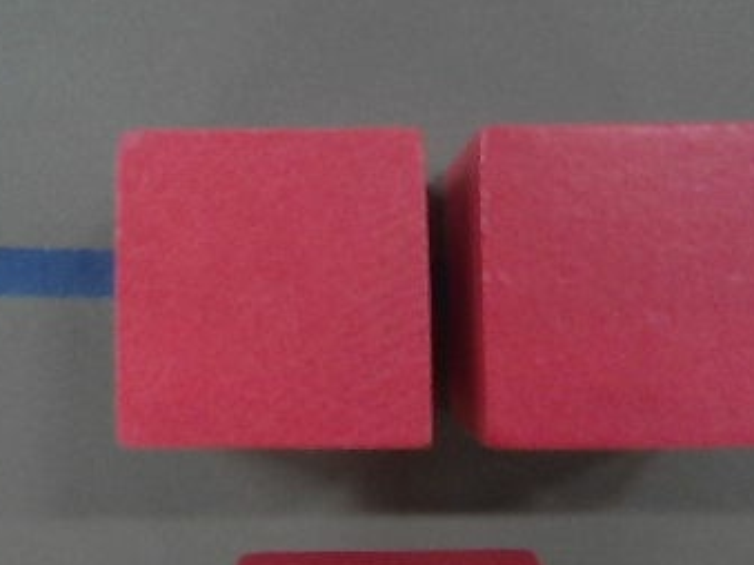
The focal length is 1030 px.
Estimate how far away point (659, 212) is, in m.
0.16
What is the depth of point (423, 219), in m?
0.16
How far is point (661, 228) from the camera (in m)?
0.16
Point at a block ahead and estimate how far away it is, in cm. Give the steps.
Position in the image: (626, 259)
Edges: (623, 126), (629, 449)
Size in pixels = sqrt((629 - 623)^2 + (449 - 126)^2) = 323 px
True size ≈ 5.1 cm
Depth = focal length * true size / size in pixels = 1030 * 5.1 / 323 = 16.3 cm
